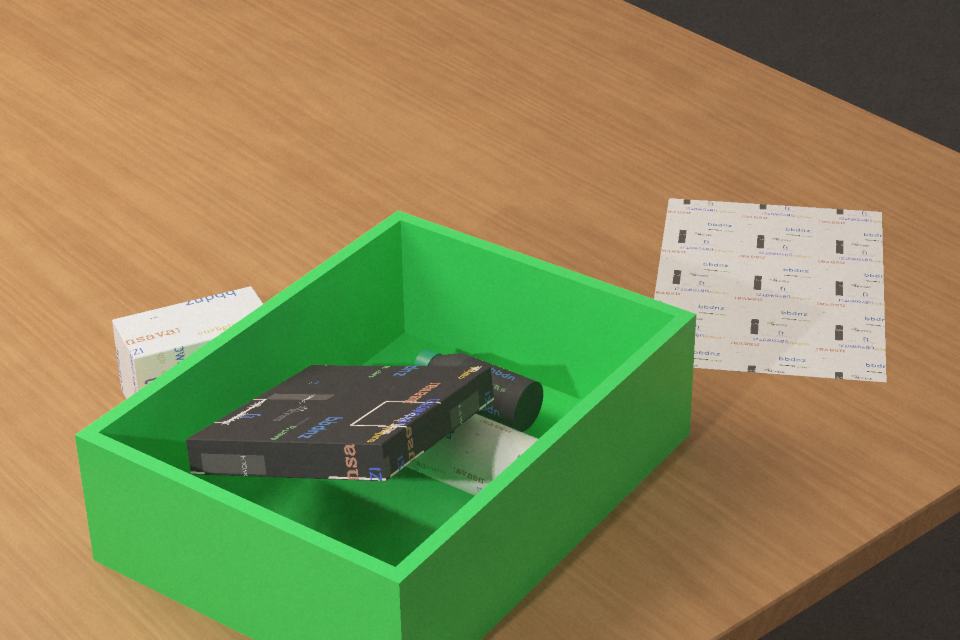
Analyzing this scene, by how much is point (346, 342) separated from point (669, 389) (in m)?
0.295

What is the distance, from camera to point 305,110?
220.2 cm

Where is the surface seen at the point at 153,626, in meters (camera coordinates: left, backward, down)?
(0.242, -1.504, 0.227)

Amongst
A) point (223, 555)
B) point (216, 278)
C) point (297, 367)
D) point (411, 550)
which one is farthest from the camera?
point (216, 278)

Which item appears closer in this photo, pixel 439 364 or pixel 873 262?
pixel 439 364

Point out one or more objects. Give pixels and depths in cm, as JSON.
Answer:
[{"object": "box", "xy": [342, 422], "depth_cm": 149.4}]

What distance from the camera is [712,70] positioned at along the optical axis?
2.272 meters

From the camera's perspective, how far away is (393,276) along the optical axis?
178.2 cm

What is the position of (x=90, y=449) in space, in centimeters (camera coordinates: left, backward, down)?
(28.8, -150.0, 9.6)

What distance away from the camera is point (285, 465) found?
1.467 meters

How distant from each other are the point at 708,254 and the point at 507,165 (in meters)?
0.263

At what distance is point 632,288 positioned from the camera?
1.890m

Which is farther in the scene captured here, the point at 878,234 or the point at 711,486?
the point at 878,234

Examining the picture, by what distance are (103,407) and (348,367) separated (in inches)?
9.35

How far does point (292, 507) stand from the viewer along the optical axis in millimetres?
1616

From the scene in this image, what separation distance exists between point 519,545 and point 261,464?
0.198 metres

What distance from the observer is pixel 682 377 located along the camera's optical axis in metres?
1.648

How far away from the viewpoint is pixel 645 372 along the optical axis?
1.585m
